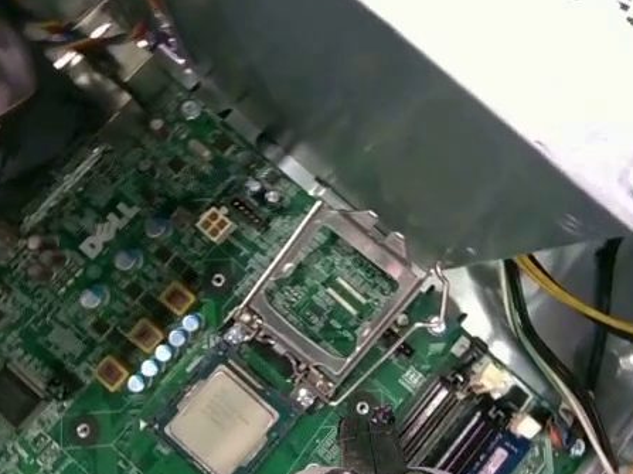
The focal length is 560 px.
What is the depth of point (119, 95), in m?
0.20
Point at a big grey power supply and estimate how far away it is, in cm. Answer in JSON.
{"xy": [451, 84], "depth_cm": 9.1}
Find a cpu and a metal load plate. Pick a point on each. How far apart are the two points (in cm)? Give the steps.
Cpu: at (220, 418), depth ≈ 20.9 cm
Metal load plate: at (333, 286), depth ≈ 22.4 cm
Gap in the image plane ≈ 6.4 cm
Depth gap = 22.4 - 20.9 = 1.5 cm
Straight-line distance = √(gap in the image plane² + depth gap²) = √(6.4² + 1.5²) = 6.6 cm
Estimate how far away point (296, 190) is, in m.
0.23
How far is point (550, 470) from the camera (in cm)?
21.8
